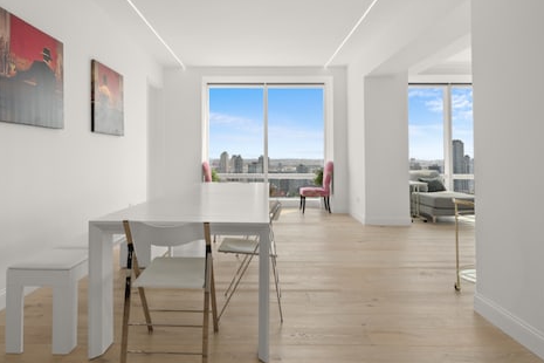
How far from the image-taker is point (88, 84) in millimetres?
4276

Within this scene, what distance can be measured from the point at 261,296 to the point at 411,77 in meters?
7.32

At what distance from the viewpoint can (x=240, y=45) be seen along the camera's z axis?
611 centimetres

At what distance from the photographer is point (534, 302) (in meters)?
2.30

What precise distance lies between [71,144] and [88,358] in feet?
7.95

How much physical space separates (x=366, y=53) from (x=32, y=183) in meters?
5.18

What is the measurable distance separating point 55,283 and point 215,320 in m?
0.99

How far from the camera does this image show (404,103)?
6.41 metres

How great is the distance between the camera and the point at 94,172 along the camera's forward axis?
4.42 metres

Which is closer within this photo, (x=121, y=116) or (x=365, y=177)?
(x=121, y=116)

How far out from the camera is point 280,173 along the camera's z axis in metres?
8.50

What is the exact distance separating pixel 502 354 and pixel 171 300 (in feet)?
7.46

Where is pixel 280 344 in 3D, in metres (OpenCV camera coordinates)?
(0.05, 0.99, 2.37)

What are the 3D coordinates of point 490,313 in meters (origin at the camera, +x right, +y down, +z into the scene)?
(1.53, 0.92, 2.72)

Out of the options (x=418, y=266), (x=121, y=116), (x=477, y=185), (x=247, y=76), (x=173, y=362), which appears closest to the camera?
(x=173, y=362)

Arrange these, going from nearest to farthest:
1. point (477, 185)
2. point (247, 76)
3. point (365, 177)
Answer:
point (477, 185)
point (365, 177)
point (247, 76)

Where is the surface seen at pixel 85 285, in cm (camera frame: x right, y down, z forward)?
(-166, 92, 341)

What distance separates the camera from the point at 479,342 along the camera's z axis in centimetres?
242

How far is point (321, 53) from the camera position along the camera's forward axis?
6633 mm

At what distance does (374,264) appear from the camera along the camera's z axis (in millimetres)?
4134

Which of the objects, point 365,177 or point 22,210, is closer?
point 22,210

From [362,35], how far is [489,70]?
3.32 m

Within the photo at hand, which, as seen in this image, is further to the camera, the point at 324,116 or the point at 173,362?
the point at 324,116
